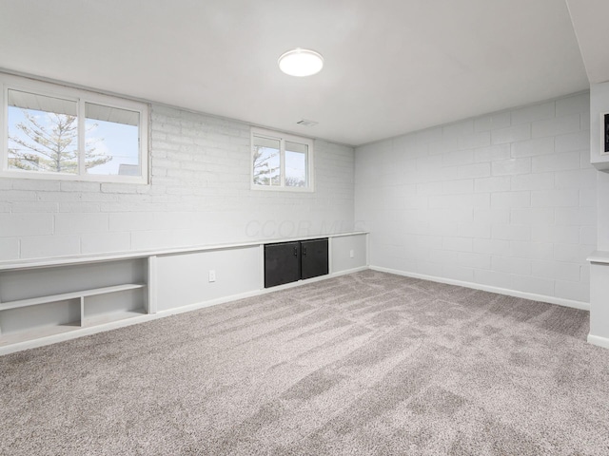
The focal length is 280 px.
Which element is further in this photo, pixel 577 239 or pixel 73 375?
pixel 577 239

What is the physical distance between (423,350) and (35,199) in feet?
12.9

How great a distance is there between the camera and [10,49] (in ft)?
7.68

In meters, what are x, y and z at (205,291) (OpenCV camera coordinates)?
(-1.26, 0.80, 3.55)

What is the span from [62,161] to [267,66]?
2.41 metres

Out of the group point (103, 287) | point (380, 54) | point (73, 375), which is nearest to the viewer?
point (73, 375)

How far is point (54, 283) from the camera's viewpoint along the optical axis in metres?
2.87

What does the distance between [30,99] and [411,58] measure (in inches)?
148

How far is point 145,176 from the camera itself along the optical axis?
3455mm

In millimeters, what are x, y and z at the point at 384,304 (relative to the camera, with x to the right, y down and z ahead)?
(1025, 976, 3574)

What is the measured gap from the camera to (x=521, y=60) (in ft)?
8.41

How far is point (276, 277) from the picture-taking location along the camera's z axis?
428cm

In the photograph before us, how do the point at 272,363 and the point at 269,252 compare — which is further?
the point at 269,252

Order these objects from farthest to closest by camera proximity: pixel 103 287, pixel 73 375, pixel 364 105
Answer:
pixel 364 105 > pixel 103 287 > pixel 73 375

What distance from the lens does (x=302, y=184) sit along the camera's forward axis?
5250 millimetres

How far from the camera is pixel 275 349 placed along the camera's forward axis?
245 cm

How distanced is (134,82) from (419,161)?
4268 millimetres

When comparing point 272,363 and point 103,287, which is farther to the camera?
point 103,287

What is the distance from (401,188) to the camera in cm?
519

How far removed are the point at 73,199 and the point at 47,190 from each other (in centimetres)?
22

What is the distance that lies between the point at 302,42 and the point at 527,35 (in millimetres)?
1763

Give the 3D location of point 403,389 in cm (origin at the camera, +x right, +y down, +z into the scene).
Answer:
(66, 107, 185)

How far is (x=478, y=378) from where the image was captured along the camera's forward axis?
197 centimetres
